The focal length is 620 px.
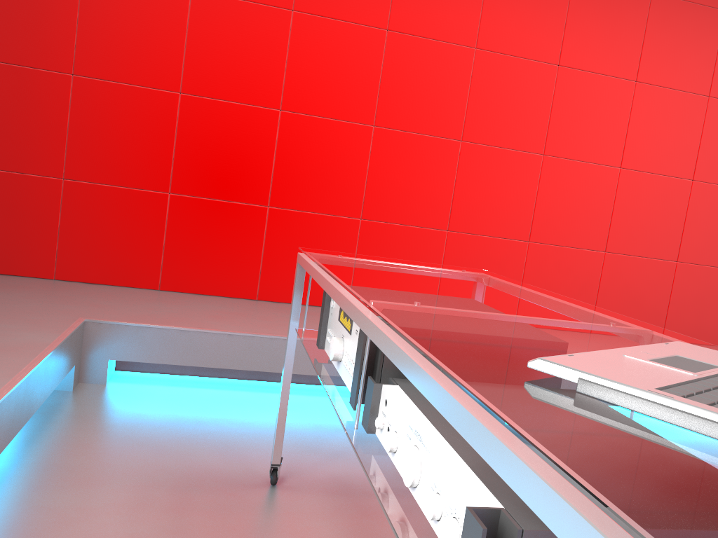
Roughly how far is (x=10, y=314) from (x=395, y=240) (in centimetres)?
189

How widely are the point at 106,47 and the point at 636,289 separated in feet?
10.6

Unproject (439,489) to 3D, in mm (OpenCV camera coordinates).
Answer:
(86, 235, 662)

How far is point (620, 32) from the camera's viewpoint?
3.53m

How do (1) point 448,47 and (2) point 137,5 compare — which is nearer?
(2) point 137,5

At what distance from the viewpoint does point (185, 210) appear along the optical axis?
10.4ft

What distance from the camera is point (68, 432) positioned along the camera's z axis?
1.94 meters

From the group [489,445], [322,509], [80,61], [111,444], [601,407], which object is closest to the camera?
[489,445]

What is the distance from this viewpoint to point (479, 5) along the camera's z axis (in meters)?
3.34

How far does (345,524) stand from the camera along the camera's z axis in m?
1.62

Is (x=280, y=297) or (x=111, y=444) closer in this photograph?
(x=111, y=444)

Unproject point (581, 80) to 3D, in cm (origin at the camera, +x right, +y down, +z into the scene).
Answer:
(126, -107, 352)

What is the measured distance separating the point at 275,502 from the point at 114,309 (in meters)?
1.30

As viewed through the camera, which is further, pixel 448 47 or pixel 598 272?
pixel 598 272

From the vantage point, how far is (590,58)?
11.5 feet

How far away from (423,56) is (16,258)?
7.57 feet

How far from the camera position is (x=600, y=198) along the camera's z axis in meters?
3.64

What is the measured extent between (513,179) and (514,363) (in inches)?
119

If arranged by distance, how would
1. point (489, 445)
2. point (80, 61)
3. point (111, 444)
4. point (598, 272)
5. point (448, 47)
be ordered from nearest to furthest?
point (489, 445), point (111, 444), point (80, 61), point (448, 47), point (598, 272)

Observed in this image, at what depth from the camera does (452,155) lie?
3423 mm

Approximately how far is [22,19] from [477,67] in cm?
227

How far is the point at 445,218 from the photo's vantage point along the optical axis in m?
3.46

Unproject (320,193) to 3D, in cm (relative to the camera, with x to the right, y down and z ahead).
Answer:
(-21, -40, 330)
